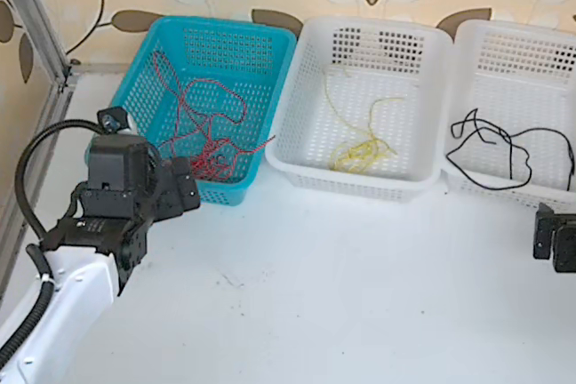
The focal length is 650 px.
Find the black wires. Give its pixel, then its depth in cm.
(512, 136), 110.3 cm
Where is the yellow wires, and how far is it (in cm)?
(368, 152), 108.4 cm
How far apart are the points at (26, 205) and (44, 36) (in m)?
0.578
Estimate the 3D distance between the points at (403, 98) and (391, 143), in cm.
11.4
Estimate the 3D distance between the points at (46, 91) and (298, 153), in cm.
53.5
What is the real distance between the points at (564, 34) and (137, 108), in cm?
75.1
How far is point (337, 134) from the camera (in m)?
1.128
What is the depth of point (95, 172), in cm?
65.6
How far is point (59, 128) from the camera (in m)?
0.752
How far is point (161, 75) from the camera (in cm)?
116.4
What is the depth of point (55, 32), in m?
1.206
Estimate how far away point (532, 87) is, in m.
1.181
